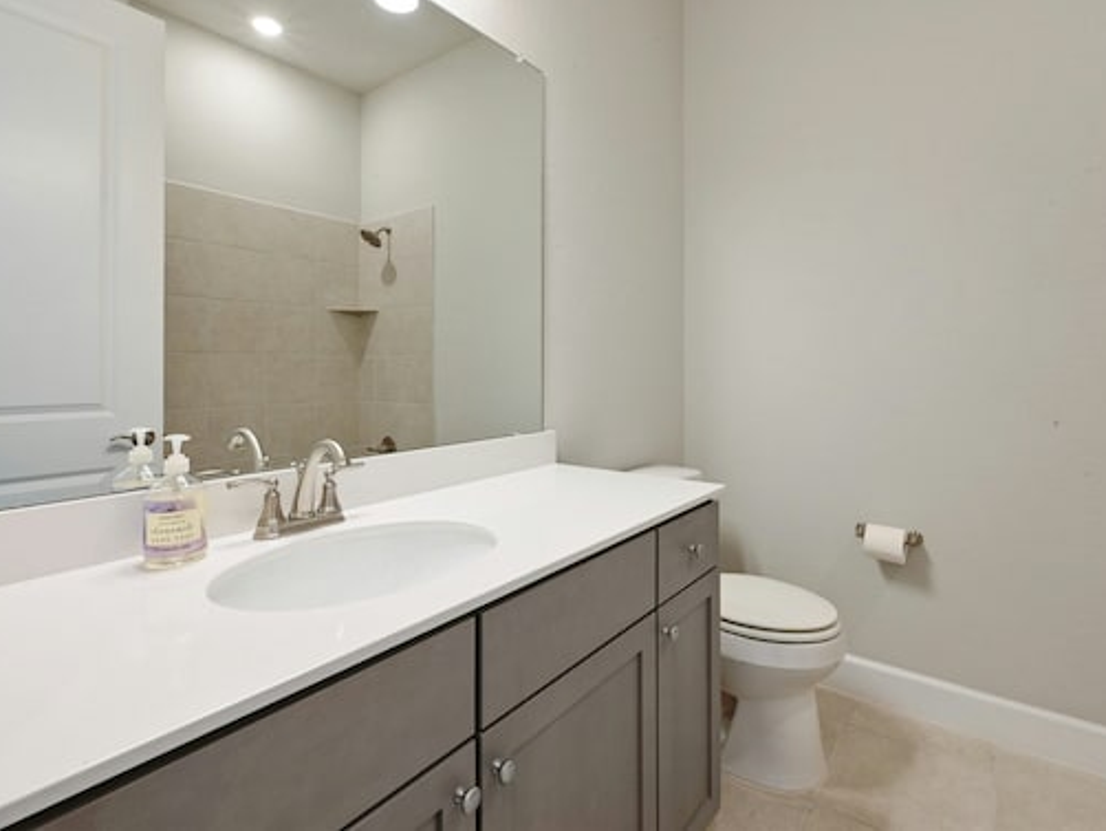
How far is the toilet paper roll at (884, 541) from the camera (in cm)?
174.2
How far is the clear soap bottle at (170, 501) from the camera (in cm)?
78.8
